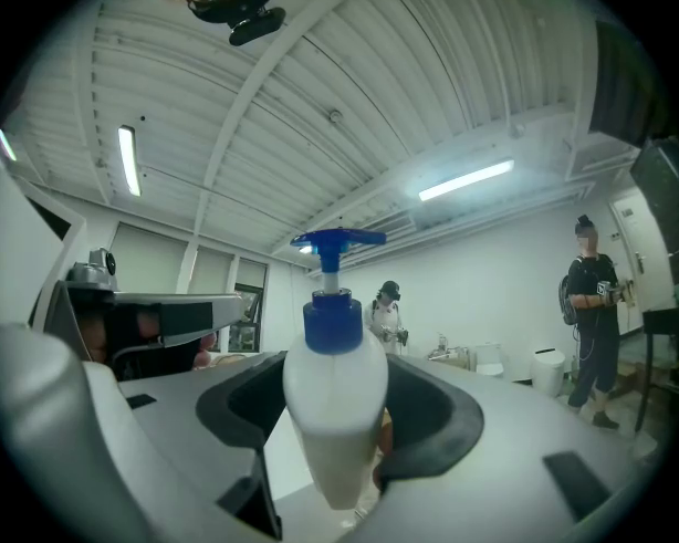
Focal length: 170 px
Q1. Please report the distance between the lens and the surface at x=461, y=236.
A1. 243.1 cm.

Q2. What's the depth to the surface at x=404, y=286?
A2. 303.6 cm.

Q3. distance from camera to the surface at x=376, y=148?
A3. 155.0 cm.

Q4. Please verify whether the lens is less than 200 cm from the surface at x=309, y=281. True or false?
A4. False.

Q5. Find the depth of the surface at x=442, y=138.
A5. 132.5 cm.

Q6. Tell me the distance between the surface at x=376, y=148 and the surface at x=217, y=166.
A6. 176.0 cm.

